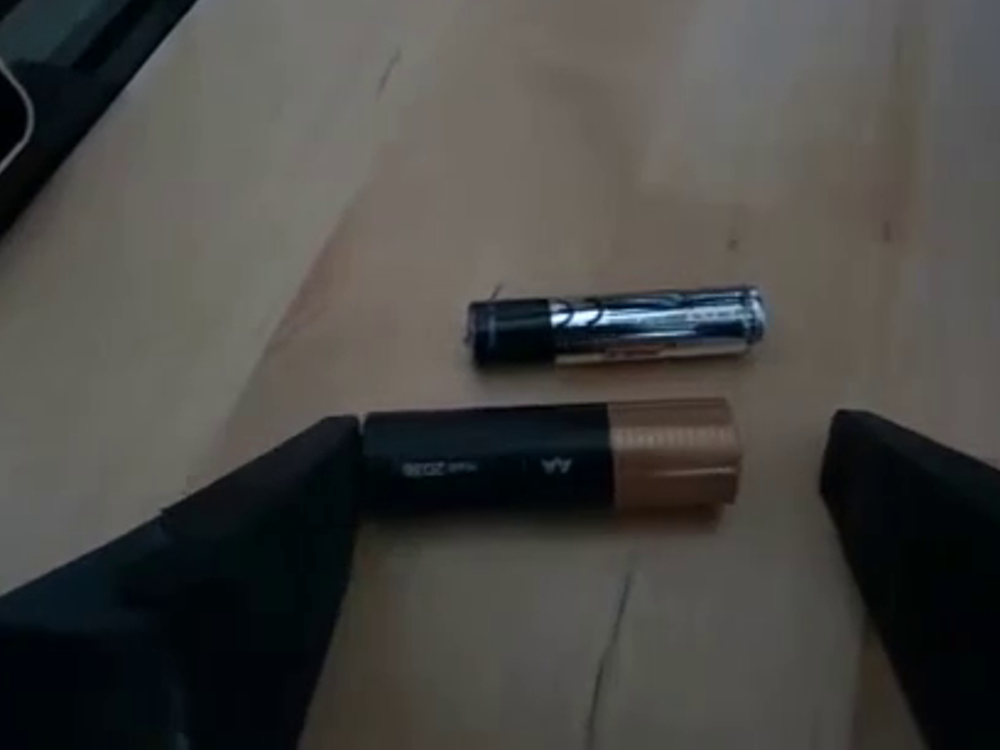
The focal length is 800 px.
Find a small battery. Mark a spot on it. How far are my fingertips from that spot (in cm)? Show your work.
Where the fingertips would meet: at (583, 448), depth ≈ 10.9 cm
Small battery: at (650, 324), depth ≈ 11.2 cm
Forward = object depth - fingertip depth = 11.2 - 10.9 = 0.3 cm
Right of the fingertips ≈ 1.0 cm
Down from the fingertips ≈ -1.7 cm
Total distance = sqrt(forward^2 + right^2 + down^2) = sqrt(0.3^2 + 1.0^2 + (-1.7)^2) = 2.0 cm
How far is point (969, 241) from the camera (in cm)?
12.1
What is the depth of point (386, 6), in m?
0.157
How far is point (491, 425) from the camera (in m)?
0.103
